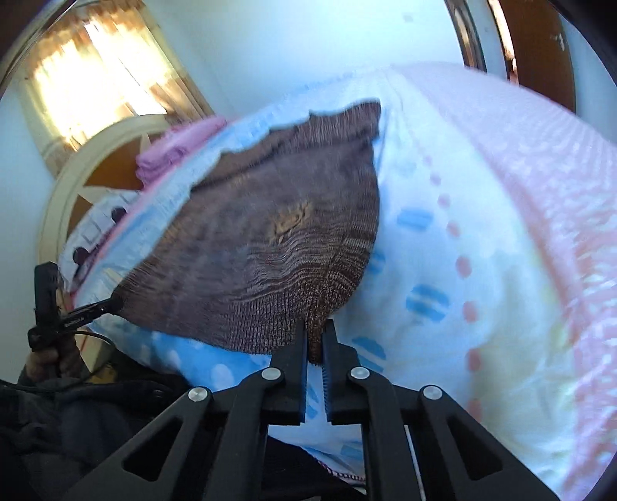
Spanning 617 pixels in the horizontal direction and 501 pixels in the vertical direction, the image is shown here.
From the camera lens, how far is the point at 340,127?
362 millimetres

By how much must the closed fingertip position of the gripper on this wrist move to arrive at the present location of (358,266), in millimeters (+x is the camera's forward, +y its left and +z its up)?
(36, -32, 36)

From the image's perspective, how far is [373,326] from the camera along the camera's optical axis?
0.153 metres

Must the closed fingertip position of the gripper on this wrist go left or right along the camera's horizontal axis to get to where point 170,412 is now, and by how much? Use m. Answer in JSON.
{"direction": "left", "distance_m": 0.044}

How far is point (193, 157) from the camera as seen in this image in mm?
894

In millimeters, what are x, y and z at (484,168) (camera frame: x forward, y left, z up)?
(179, -177, 99)

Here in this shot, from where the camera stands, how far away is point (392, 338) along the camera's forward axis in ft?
0.471

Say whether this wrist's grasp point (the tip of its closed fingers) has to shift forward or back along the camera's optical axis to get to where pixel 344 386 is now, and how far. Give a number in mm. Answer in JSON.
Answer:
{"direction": "back", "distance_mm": 58}

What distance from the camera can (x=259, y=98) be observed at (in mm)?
1997

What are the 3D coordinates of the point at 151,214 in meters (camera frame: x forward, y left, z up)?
(0.561, 0.460, 0.148)

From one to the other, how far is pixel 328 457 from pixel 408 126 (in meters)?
0.409

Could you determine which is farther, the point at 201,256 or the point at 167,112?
the point at 167,112

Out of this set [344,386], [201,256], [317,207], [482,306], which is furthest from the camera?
[201,256]

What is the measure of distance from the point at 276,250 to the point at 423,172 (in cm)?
16.7

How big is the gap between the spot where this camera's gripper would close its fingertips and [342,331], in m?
0.037

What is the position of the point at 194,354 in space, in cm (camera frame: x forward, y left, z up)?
(21.0, 11.8, -9.1)

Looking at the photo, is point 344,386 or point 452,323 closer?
point 344,386

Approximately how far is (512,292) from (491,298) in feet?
0.055

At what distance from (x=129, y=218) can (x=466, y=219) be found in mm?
1009

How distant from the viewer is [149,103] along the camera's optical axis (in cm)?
110.5

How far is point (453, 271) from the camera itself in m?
0.147

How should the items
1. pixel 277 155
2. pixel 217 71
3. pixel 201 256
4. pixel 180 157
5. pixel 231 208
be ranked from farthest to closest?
pixel 217 71 → pixel 180 157 → pixel 277 155 → pixel 231 208 → pixel 201 256

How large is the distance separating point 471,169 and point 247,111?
264.1cm

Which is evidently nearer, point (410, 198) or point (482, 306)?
point (482, 306)

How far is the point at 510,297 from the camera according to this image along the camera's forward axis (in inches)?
4.52

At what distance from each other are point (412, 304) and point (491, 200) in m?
0.121

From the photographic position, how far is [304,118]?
1.813 feet
